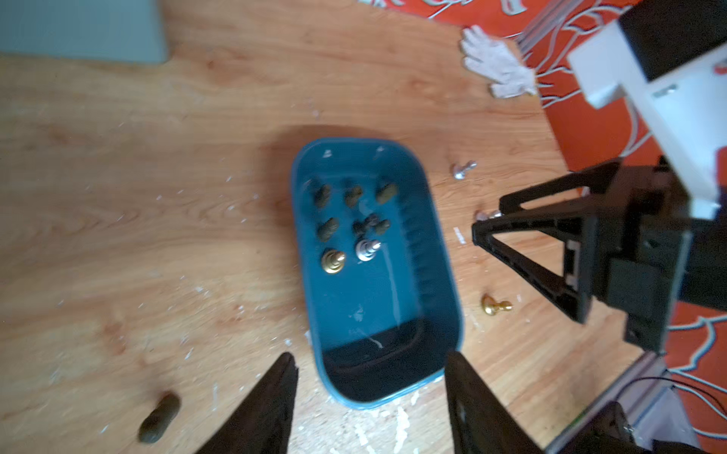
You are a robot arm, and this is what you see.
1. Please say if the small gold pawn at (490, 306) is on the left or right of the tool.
It's right for the small gold pawn at (490, 306).
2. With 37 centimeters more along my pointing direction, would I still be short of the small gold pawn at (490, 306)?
No
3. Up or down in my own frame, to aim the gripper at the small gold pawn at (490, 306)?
Move down.
